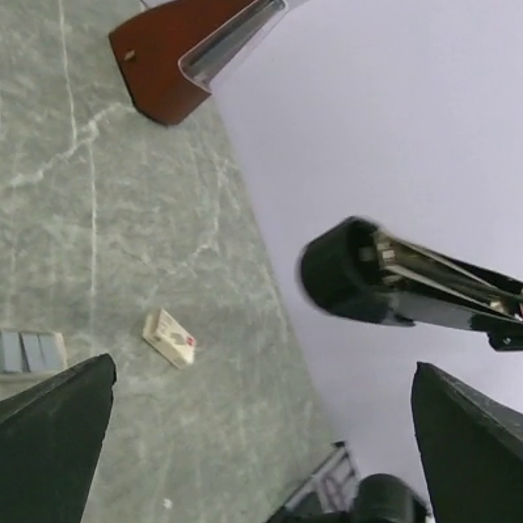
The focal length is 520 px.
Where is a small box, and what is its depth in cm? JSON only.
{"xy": [165, 333], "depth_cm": 46.8}
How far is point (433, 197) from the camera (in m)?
0.78
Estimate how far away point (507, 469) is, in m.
0.09
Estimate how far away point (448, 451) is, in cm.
11.5
